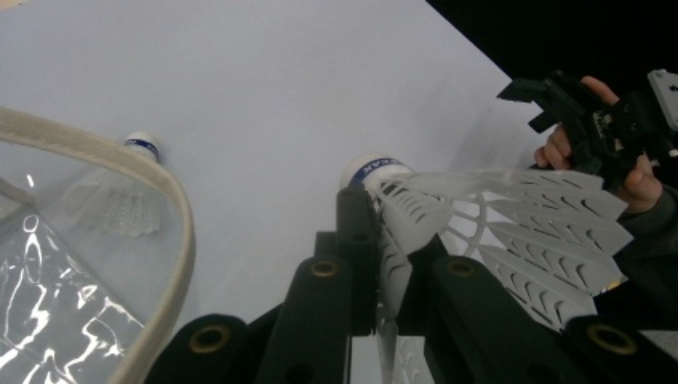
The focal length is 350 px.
The straight-line distance between the white table at (264, 103) and the point at (72, 79) is 162 mm.
The straight-line distance between the held shuttlecock at (512, 232) and the point at (91, 244) is 284 mm.
The straight-line distance between the point at (229, 237) and the point at (109, 181) is 103 mm.
The straight-line distance between the point at (53, 112) and the point at (205, 276) is 181 mm.
The white table at (264, 103) is farther from the camera than the point at (205, 276) by 73 mm.
